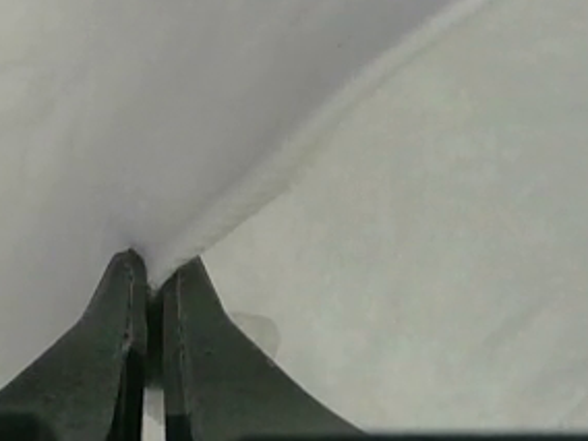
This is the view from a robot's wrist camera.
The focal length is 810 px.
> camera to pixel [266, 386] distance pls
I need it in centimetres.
8.7 centimetres.
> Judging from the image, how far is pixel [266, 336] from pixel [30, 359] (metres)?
0.110 metres.
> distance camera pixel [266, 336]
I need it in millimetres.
378 millimetres.
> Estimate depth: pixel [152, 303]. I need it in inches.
4.6 inches.
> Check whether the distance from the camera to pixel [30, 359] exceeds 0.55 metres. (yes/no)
No.
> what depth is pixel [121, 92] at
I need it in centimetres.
38.8 centimetres.
